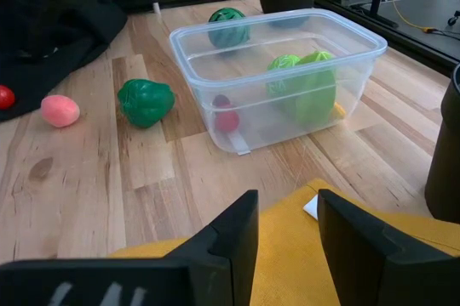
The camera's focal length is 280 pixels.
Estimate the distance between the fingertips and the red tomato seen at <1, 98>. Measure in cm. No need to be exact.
Right now, the red tomato seen at <1, 98> is 36 centimetres from the gripper tips.
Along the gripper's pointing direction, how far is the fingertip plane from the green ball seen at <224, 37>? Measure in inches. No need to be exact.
For the fingertips to be even with the green ball seen at <224, 37>, the arm must advance 8 inches.
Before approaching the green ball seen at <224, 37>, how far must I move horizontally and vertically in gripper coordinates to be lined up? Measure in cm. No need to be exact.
The in-plane displacement from the gripper axis to the green ball seen at <224, 37> amounts to 5 centimetres to the left and 7 centimetres up.
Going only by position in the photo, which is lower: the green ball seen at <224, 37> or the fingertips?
In the photo, the fingertips appear lower than the green ball seen at <224, 37>.
